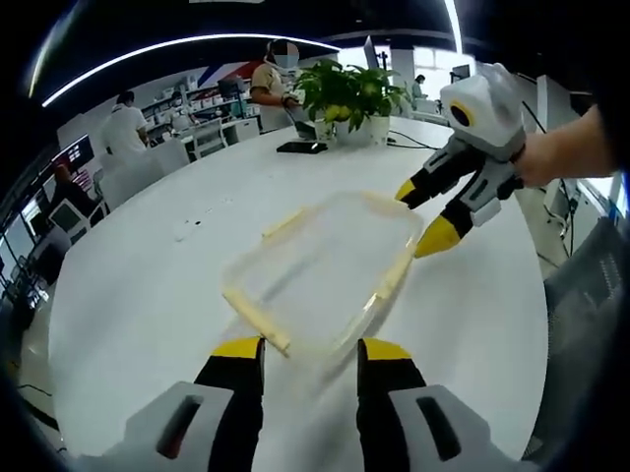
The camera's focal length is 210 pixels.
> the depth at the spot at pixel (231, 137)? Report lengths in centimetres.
276.3 centimetres.
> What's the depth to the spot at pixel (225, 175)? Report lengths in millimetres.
536 millimetres.
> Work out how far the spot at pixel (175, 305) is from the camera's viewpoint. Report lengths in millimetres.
209 millimetres.
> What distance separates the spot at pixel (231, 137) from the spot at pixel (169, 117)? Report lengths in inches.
87.4 inches.
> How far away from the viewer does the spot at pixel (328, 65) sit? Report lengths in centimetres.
48.0 centimetres.
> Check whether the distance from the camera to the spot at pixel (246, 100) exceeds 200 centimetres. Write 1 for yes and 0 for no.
1
